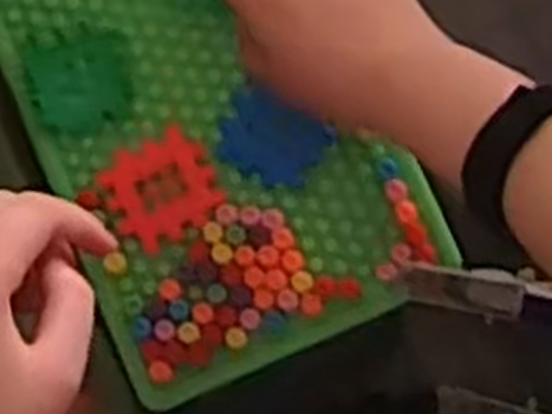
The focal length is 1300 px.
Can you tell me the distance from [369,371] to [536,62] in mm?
178

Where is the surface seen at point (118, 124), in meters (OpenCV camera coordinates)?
(-0.078, -0.041, 0.657)

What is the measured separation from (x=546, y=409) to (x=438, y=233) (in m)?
0.102

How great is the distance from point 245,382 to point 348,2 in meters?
0.201

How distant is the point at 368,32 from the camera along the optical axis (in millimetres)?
569

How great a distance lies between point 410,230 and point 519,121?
0.425 feet

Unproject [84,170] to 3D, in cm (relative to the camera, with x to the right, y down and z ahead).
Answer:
(-9.6, -1.9, 66.3)

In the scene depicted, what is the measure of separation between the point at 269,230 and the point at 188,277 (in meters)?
0.045

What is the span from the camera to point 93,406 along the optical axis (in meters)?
0.643

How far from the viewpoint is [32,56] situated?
664 mm

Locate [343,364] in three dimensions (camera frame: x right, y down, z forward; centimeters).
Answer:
(3.4, 7.9, 65.6)

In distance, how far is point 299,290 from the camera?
63.6cm

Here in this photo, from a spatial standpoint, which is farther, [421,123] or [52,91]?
[52,91]

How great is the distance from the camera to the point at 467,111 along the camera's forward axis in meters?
0.529

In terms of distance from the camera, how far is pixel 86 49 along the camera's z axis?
65.5 centimetres

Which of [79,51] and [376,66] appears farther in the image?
[79,51]

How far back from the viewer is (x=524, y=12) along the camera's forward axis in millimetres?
663

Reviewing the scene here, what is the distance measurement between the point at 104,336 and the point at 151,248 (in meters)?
0.048

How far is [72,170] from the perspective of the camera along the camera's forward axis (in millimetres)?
664

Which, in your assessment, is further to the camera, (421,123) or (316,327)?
(316,327)

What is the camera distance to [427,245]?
0.624 meters
